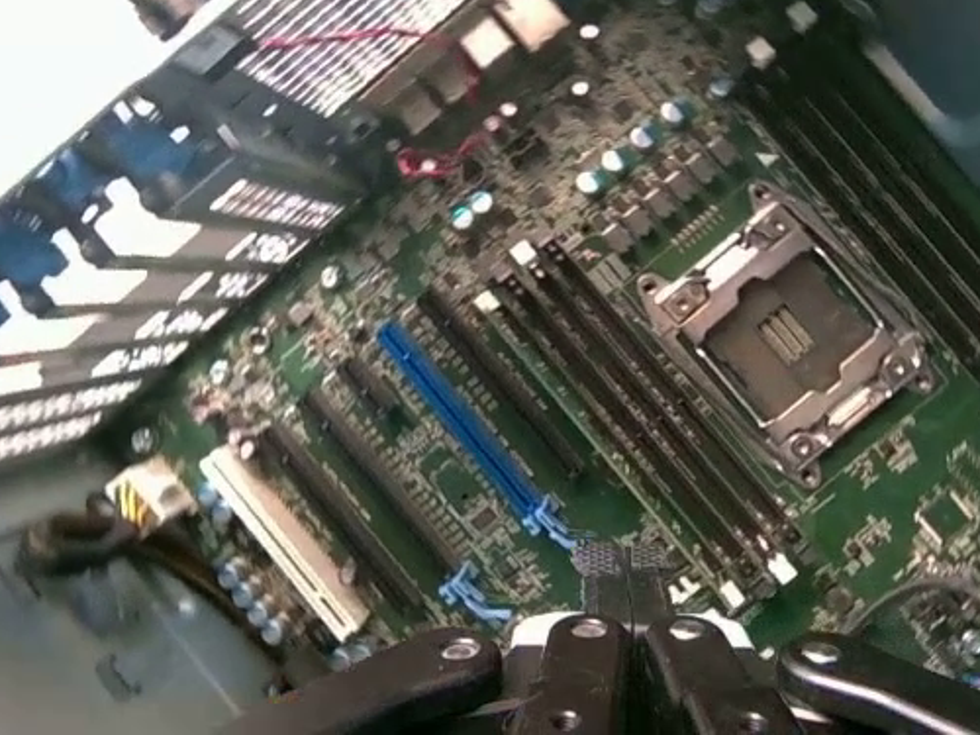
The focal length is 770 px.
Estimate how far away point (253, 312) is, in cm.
30.6
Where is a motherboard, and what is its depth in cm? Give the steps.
Pixel: (675, 294)
Opposite edges: (311, 645), (947, 160)
Apparent size = √((947 − 311)² + (645 − 160)²) = 800 px
Actual size ≈ 30.9 cm
Distance from the camera = focal length × actual size ÷ apparent size = 770 × 30.9 ÷ 800 = 29.7 cm
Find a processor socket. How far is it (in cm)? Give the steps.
Pixel: (792, 328)
Opposite edges: (715, 250), (867, 414)
Apparent size = √((867 − 715)² + (414 − 250)²) = 224 px
Actual size ≈ 8.3 cm
Distance from the camera = focal length × actual size ÷ apparent size = 770 × 8.3 ÷ 224 = 28.5 cm
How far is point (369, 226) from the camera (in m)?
0.304
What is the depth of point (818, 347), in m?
0.292
